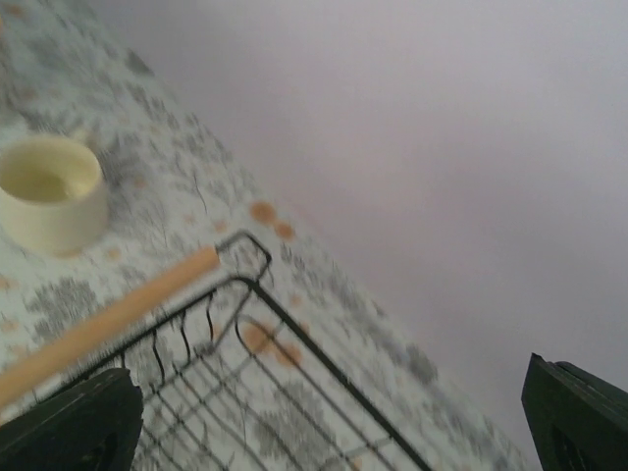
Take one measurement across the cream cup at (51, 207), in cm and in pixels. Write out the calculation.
True size ≈ 12.4 cm
Edge pixels: (42, 135), (57, 255)
Size in pixels = √((57 - 42)² + (255 - 135)²) = 121 px
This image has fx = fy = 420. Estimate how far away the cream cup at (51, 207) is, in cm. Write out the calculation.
Distance = focal length × true size / size in pixels = 420 × 12.4 / 121 = 43.0 cm
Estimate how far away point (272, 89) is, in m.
0.518
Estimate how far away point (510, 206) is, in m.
0.405
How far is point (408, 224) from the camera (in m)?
0.493
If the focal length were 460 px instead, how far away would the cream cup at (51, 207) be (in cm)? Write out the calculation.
Distance = focal length × true size / size in pixels = 460 × 12.4 / 121 = 47.1 cm
